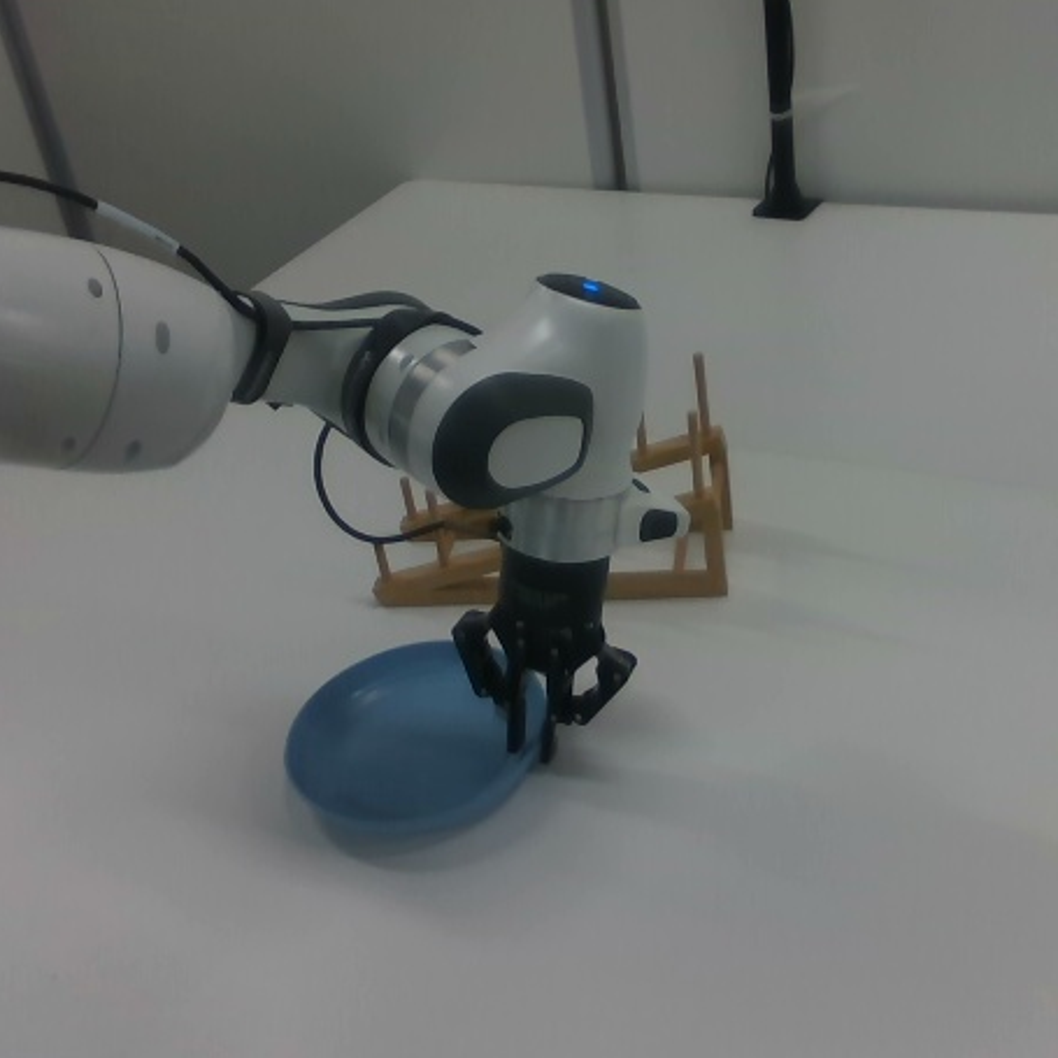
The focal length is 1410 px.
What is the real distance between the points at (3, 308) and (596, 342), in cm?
36.1
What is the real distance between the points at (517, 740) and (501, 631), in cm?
9.8
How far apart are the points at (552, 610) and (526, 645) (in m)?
0.051
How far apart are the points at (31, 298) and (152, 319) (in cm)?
5.5
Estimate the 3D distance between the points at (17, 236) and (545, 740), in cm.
53.4
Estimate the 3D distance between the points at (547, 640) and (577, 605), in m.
0.049
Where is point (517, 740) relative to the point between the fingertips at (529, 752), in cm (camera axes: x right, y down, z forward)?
-0.9, -0.9, 0.0
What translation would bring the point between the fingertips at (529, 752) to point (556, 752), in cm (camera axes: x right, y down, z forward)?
2.1, -0.3, -1.6
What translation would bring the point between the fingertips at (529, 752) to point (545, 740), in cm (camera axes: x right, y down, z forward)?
1.3, -1.2, -2.2
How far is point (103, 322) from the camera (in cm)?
63.2
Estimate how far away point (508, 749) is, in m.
1.031
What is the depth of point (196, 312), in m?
0.670
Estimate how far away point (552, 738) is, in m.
1.020
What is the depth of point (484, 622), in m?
1.002
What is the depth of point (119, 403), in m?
0.640
